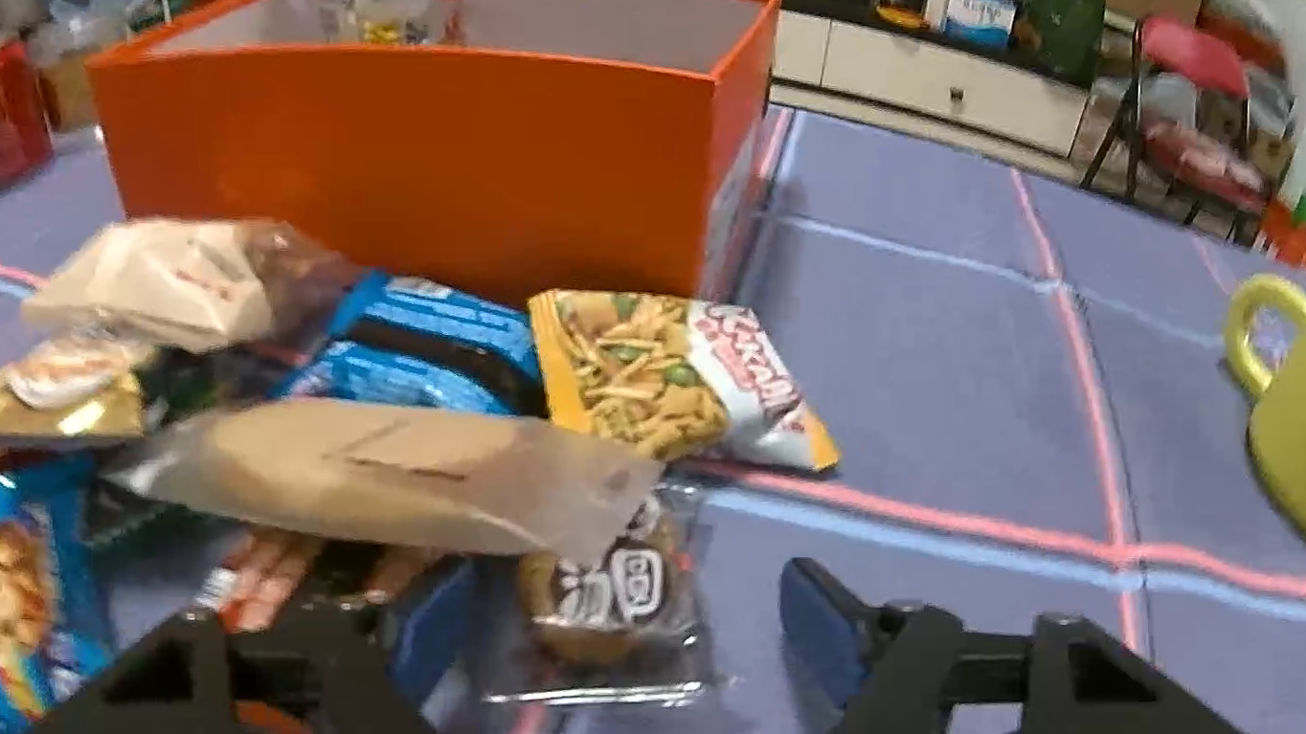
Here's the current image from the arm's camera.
Seen from the camera, the orange box near 575,146 lies at a depth of 0.199 meters.
The yellow stick-snack bag sits 0.204 meters from the camera.
The span of the yellow stick-snack bag along its longest direction is 0.075 meters.
The distance between the lens and the crinkled blue foil snack packet near 405,342 is 0.212 meters.
The crinkled blue foil snack packet near 405,342 and the yellow stick-snack bag near 665,376 sit about 0.081 meters from each other.
